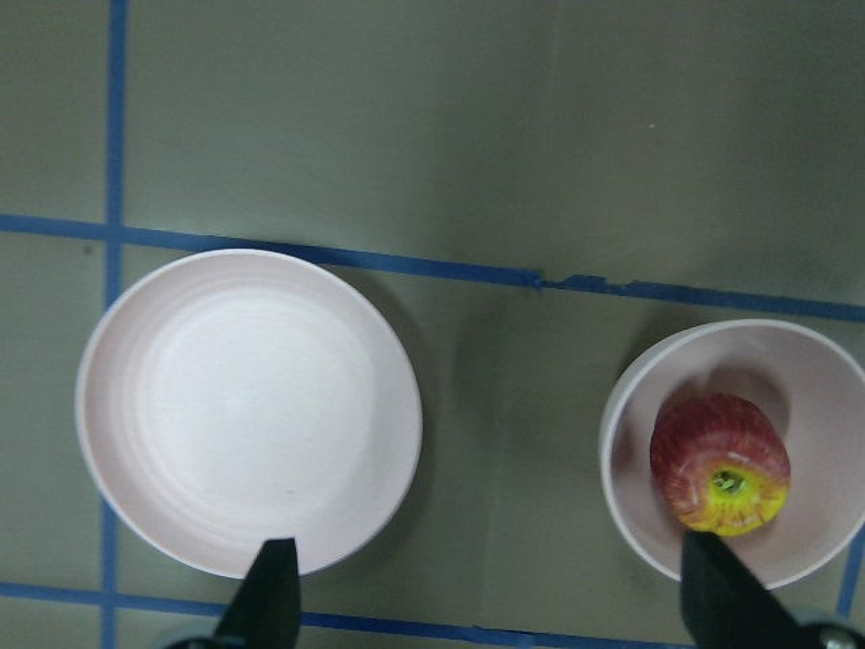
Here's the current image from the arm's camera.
required jaw opening for the apple:
72 mm
distance camera to the apple:
344 mm
